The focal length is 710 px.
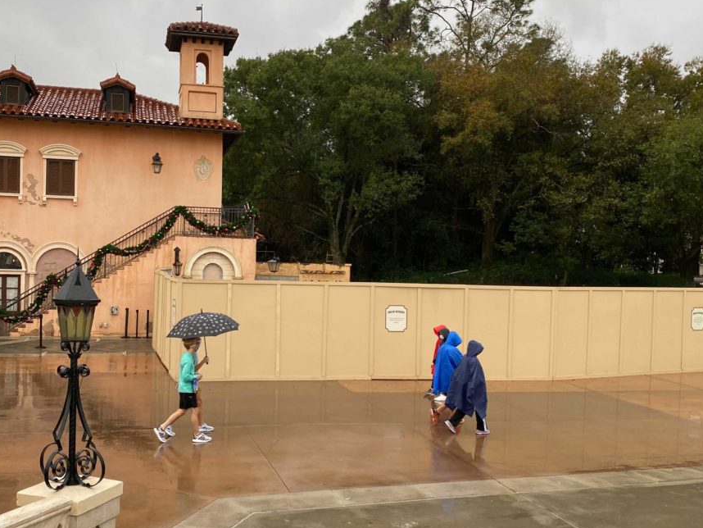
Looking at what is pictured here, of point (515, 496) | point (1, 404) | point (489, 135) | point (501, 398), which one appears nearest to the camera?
point (515, 496)

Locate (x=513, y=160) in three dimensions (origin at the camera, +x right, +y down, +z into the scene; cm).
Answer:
(819, -527, 3713)

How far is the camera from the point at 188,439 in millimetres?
10170

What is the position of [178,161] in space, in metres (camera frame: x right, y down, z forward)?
(-6.86, -4.04, 27.87)

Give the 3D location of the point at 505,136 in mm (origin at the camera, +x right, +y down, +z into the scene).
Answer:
(7616, -6356, 36384)

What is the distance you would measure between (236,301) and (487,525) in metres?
8.71

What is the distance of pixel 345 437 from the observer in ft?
35.0

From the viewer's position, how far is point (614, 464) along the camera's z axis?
9.88 m

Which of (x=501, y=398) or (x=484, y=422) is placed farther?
(x=501, y=398)

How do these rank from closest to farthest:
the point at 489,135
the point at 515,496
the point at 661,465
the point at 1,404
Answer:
the point at 515,496
the point at 661,465
the point at 1,404
the point at 489,135

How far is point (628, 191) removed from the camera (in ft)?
108

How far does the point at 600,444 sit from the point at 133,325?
56.8 ft

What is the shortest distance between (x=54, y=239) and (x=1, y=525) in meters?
24.7

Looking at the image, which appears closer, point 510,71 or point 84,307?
point 84,307

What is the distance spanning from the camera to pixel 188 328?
1004cm

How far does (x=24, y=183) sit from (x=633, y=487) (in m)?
24.0

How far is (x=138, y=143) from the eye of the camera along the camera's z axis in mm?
27411

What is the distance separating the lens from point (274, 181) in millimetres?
38726

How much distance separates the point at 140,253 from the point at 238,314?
36.1 feet

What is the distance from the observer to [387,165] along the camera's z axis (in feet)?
128

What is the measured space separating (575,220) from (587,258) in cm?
543

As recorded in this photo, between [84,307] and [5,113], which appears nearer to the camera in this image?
[84,307]

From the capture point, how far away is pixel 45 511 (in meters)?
3.97
